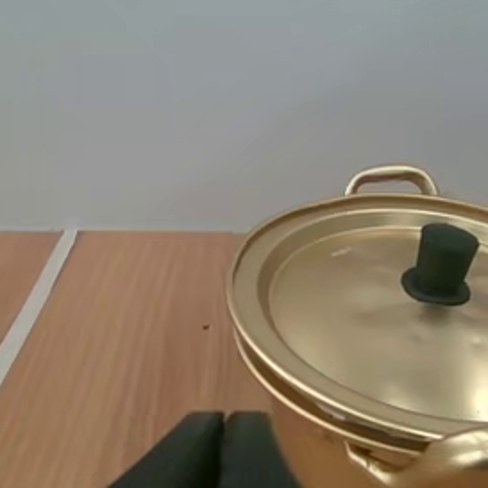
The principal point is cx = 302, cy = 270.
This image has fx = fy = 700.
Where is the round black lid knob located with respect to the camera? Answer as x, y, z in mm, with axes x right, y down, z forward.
(51, 4, 267)

